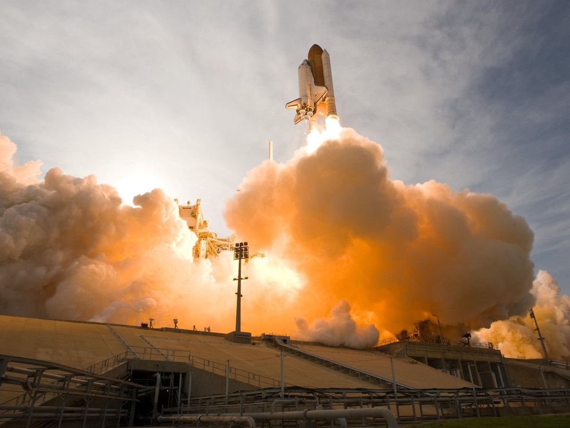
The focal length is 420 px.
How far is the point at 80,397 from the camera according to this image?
683 inches

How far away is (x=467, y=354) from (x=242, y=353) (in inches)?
1320

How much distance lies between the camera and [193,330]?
4089 centimetres

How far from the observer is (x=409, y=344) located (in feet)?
157

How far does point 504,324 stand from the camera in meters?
68.0

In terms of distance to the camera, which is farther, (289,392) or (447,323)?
(447,323)

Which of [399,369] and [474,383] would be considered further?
[474,383]

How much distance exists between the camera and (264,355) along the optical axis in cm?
3461

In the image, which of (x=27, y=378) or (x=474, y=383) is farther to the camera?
(x=474, y=383)

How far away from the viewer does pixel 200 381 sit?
23.8m

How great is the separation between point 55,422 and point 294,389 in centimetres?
929

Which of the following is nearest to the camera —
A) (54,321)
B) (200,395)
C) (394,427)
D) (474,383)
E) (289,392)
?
(394,427)

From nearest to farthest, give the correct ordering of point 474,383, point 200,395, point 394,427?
point 394,427
point 200,395
point 474,383

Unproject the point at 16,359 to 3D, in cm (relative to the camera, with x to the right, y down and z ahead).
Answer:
(-765, 414, 1181)

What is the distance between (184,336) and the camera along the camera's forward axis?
3685 centimetres

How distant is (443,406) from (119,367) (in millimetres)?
18939

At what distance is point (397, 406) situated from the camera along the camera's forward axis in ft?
57.8

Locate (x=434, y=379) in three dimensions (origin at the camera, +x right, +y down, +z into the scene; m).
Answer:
(13.48, 14.90, 37.76)

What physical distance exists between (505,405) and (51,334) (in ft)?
89.4

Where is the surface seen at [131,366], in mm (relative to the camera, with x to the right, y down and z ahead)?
(-8162, 8059, 22064)

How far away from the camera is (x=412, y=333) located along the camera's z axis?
180ft

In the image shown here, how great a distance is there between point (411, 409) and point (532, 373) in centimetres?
3819

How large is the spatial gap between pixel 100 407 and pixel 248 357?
48.4 feet
